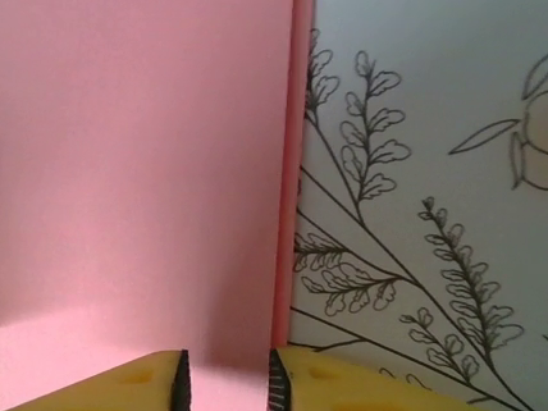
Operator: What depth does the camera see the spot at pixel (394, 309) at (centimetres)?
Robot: 8.5 centimetres
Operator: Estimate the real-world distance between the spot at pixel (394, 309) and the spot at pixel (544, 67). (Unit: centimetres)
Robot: 4.2 centimetres
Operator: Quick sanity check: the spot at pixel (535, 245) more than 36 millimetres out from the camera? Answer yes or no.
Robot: Yes
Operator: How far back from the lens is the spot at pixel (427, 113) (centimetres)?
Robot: 7.4 centimetres
